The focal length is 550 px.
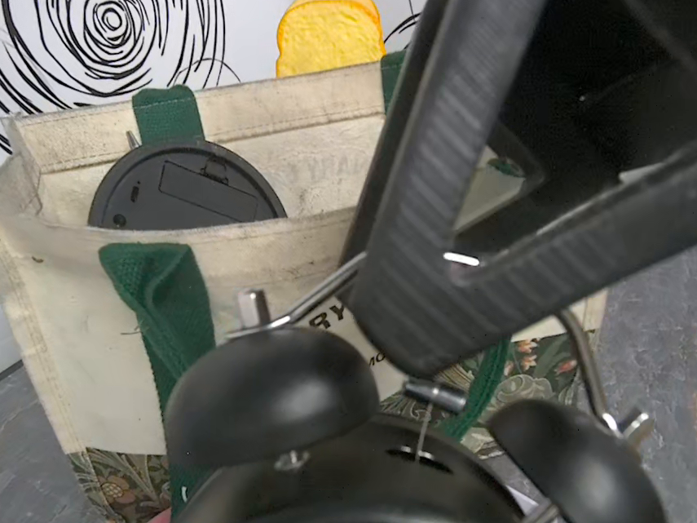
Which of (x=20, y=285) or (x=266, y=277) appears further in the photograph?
(x=20, y=285)

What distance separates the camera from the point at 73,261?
0.238 m

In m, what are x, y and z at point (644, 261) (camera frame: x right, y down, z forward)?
(0.040, 0.000, 0.072)

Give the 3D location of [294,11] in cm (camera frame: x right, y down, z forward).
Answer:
(-4.9, -21.5, 52.9)

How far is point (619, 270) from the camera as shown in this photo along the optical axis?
7.3 centimetres

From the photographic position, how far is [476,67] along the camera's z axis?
6.9 centimetres

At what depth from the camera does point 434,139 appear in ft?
0.236

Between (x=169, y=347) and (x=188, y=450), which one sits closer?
(x=188, y=450)

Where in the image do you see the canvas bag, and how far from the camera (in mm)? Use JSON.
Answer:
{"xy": [67, 321], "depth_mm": 262}

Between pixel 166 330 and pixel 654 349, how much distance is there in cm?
40.8

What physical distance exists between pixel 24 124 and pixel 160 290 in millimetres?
176

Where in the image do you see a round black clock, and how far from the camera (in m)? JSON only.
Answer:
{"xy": [187, 188], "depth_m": 0.316}

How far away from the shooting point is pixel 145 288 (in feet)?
0.714

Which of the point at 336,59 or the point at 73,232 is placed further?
the point at 336,59

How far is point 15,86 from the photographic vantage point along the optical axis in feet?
1.738

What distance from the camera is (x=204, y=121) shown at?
36.5cm

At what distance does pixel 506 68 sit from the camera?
6.9 centimetres

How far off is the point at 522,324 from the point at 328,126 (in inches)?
12.91

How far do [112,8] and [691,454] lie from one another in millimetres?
644
